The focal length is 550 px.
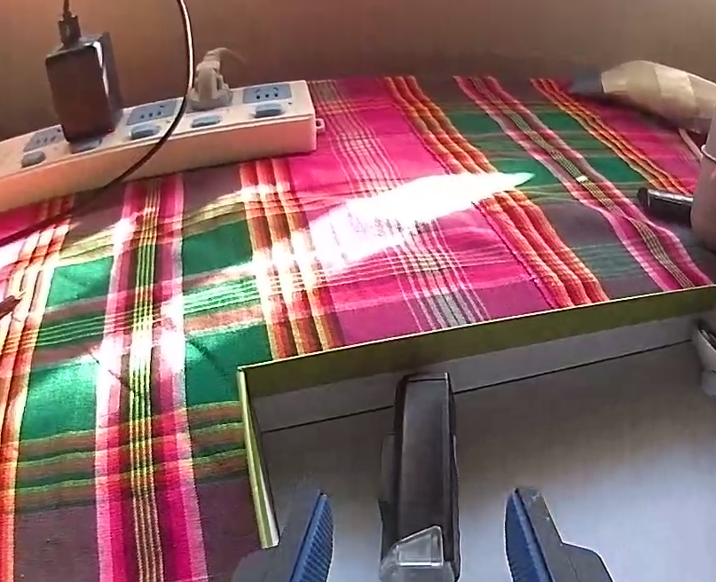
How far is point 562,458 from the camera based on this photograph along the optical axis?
178 mm

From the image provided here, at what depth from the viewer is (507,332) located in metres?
0.186

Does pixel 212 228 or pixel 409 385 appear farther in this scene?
pixel 212 228

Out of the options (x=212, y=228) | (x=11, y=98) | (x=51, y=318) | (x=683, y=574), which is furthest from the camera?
(x=11, y=98)

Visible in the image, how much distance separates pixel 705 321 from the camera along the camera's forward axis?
0.698 ft

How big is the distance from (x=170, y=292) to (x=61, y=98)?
17.9 centimetres

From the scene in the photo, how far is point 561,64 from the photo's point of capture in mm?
529

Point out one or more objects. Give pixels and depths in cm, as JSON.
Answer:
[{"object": "white power strip", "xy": [216, 141], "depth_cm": 33.2}, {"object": "shallow white box", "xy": [594, 517], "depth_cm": 16.0}, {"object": "black oblong lamp", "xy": [421, 473], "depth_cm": 14.7}]

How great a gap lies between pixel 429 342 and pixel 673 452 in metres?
0.105

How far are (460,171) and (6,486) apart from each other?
0.977ft

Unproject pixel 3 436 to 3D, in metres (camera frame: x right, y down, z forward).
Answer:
(-0.148, 0.054, 0.186)

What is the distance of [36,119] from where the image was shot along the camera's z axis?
0.462m

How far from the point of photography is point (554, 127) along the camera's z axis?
1.312ft

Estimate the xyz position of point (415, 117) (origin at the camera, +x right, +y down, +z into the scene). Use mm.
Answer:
(41, -132, 397)

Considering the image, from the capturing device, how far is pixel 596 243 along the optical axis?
0.918 ft

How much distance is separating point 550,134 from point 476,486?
306 millimetres

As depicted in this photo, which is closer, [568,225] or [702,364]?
[702,364]

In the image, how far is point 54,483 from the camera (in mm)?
172
